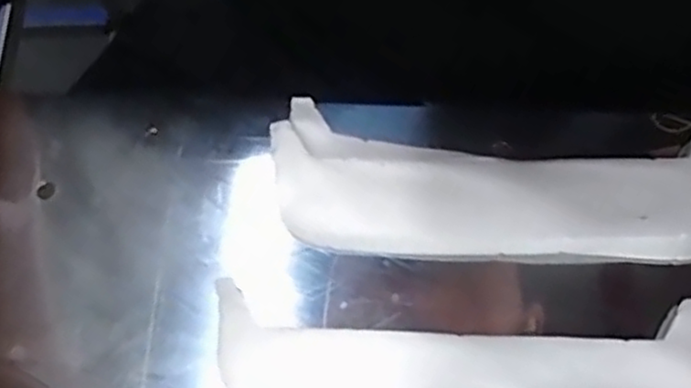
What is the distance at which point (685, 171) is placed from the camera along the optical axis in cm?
30.4

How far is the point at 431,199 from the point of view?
303 mm

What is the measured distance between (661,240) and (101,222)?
0.24 meters

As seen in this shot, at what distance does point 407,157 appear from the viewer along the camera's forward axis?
0.31 m

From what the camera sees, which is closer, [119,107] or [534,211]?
[534,211]

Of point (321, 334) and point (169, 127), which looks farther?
point (169, 127)

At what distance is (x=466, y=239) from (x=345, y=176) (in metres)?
0.06

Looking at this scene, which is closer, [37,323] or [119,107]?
[37,323]

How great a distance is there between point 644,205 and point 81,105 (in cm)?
25.5

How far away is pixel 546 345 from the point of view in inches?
11.15

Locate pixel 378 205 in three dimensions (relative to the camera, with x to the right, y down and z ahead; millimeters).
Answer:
(14, 5, 303)

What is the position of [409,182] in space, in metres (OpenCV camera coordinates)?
(0.027, -0.005, 0.306)

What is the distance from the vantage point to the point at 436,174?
1.007 feet

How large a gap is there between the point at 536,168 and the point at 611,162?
32mm

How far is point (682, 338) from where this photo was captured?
28.2 centimetres

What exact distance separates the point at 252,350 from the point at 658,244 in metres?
0.17

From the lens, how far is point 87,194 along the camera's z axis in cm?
32.6

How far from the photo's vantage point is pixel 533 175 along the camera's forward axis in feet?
1.00

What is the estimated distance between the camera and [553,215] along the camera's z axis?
299 mm

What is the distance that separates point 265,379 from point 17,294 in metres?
0.12

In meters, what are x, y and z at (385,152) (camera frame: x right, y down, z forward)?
(0.018, -0.018, 0.317)
